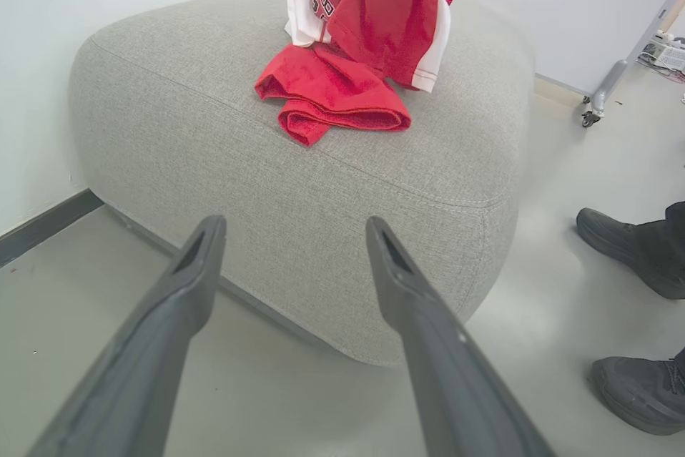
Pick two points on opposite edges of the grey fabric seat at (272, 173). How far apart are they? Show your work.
True size ~ 52.9 cm
Opposite edges: (83, 167), (516, 182)
Size in pixels = sqrt((516 - 83)**2 + (182 - 167)**2) = 433 px
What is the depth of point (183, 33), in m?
0.40
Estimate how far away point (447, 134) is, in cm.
34.1
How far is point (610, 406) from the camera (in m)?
0.52
